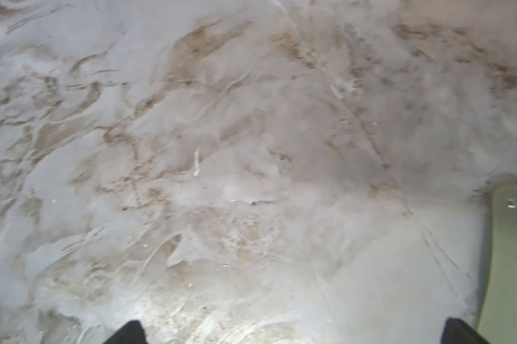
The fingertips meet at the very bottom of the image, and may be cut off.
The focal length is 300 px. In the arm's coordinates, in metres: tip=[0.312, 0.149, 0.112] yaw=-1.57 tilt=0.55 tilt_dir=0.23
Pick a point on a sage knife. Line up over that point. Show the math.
Sage knife: pixel (508, 259)
Spot straight below the gripper: (319, 261)
Offset right in the image ~ 0.108 m
Offset up in the image ~ 0.006 m
Image right, in the arm's axes = (cos(yaw), sin(yaw)) = (cos(-1.57), sin(-1.57)) = (0.001, -1.000)
Image up, in the arm's axes = (-sin(yaw), cos(yaw)) = (1.000, 0.001)
Move = offset right * image right + offset up * image up = 0.108 * (0.001, -1.000) + 0.006 * (1.000, 0.001) = (0.006, -0.108) m
Target = tip + move = (0.312, 0.149) + (0.006, -0.108) = (0.318, 0.041) m
Distance to move = sqrt(0.006**2 + (-0.108)**2) = 0.108 m
Lined up before moving (within 0.02 m)? 0.108 >= 0.02, so no
